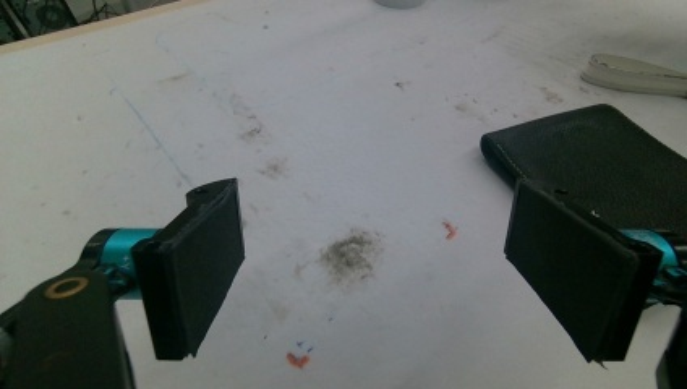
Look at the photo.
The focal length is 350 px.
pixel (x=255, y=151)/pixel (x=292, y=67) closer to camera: pixel (x=255, y=151)
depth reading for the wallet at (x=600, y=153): 8.0 in
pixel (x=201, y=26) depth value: 13.4 in
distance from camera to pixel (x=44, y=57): 11.7 in
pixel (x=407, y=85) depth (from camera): 10.9 in
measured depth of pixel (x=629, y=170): 7.6 in
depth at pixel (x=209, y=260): 3.3 in
